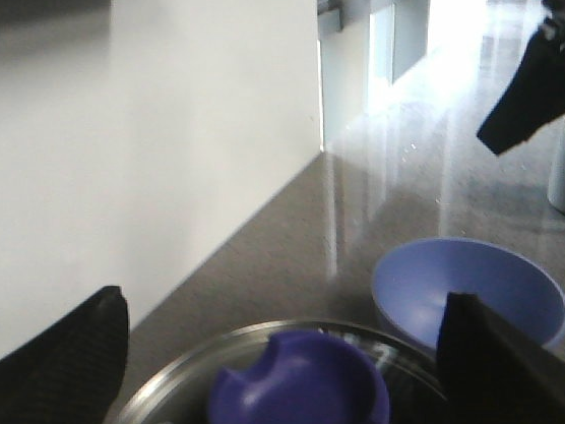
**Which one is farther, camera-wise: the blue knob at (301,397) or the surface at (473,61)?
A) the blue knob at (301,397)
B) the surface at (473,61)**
B)

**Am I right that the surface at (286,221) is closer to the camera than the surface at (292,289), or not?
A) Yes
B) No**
B)

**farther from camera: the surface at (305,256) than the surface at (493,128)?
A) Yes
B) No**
A)

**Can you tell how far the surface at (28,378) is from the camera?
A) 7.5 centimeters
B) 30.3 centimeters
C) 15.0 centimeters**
A)

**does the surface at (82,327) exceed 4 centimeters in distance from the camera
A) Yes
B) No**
A)

